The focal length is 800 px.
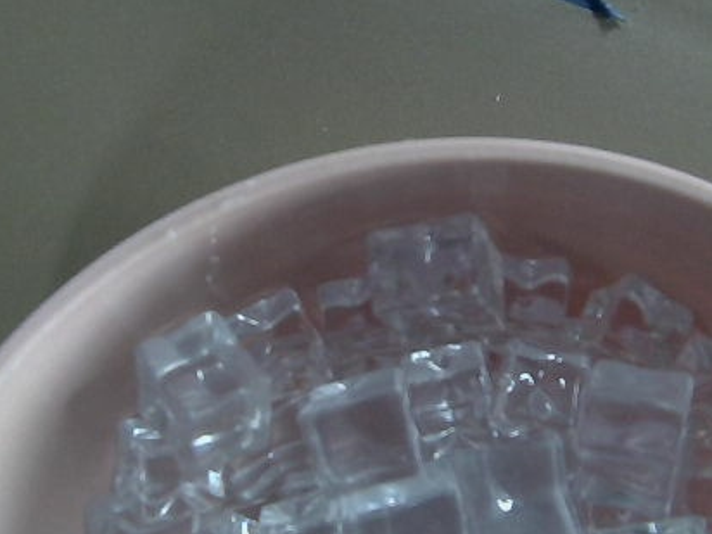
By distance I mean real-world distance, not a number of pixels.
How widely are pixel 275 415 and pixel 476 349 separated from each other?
0.149ft

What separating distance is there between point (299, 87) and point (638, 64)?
0.321 ft

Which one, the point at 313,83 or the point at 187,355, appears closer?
the point at 187,355

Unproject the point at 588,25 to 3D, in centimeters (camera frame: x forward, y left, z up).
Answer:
(22.7, -6.7, 7.0)

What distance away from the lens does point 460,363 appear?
6.71 inches

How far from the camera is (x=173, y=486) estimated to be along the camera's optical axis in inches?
6.84

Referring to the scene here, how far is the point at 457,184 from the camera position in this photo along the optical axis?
0.466 feet

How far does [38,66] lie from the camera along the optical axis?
0.236m

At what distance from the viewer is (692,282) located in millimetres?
157

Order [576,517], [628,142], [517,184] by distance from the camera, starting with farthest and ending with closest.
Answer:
[628,142] > [576,517] > [517,184]

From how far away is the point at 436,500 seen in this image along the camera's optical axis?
0.162 m

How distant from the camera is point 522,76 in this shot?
22.8 centimetres

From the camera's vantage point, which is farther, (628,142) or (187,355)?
(628,142)

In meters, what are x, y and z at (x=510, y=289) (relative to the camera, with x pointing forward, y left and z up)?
(0.172, -0.034, -0.005)

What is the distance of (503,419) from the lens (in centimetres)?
16.8

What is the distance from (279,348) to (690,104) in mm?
139

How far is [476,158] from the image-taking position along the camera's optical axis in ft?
0.422

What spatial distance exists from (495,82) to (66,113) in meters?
0.124

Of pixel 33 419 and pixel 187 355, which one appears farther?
pixel 187 355

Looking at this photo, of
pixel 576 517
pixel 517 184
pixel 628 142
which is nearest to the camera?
pixel 517 184

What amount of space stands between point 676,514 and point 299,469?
0.266 feet

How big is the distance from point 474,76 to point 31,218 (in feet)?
0.438

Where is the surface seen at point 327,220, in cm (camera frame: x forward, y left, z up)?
(14.9, 0.5, 0.9)
